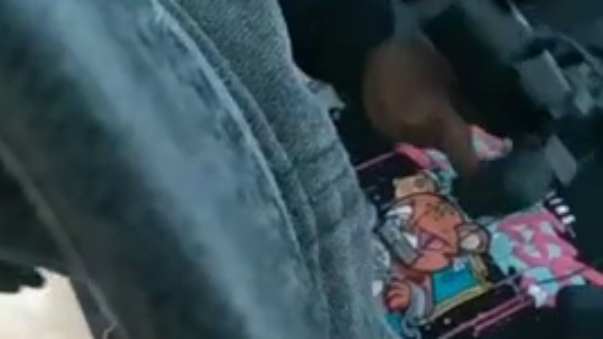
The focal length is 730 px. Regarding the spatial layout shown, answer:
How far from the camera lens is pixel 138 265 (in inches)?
2.04

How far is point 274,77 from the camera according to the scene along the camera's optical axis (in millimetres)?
110

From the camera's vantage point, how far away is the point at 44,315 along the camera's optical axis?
441mm

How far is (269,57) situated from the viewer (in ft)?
0.364

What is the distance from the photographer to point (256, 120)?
0.345 feet

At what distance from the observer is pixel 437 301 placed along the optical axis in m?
0.810

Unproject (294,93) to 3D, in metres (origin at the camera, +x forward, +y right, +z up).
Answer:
(0.112, -0.001, 0.011)

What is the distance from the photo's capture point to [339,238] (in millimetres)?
111

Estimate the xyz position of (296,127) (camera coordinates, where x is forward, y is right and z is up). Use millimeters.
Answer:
(110, -1, 6)

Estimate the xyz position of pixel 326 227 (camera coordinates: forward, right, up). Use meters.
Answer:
(0.109, 0.003, -0.009)

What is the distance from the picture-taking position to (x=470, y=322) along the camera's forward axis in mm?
798

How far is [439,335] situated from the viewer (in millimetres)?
801
